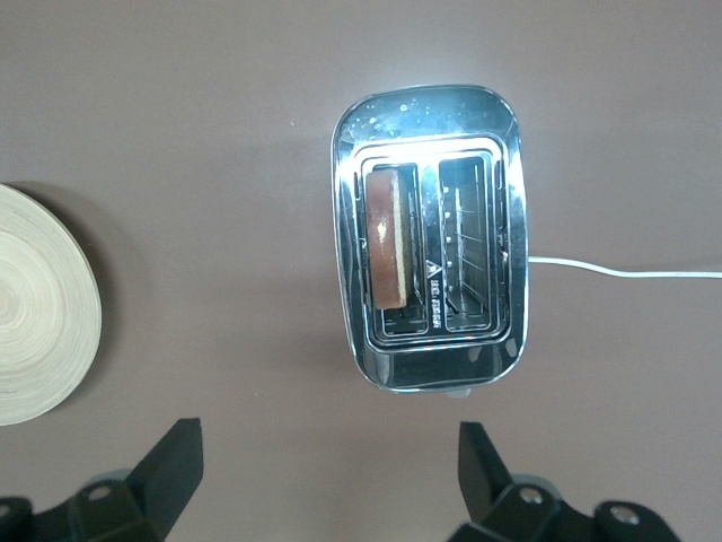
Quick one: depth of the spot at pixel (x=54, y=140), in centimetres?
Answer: 51.8 centimetres
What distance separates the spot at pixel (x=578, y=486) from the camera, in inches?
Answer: 22.9 inches
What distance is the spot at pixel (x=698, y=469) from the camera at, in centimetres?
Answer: 57.8 centimetres
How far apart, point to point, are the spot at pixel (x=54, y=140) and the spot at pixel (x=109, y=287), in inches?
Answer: 7.3 inches
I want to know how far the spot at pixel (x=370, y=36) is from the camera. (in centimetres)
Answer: 49.8 centimetres
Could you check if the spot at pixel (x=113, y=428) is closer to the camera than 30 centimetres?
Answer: no
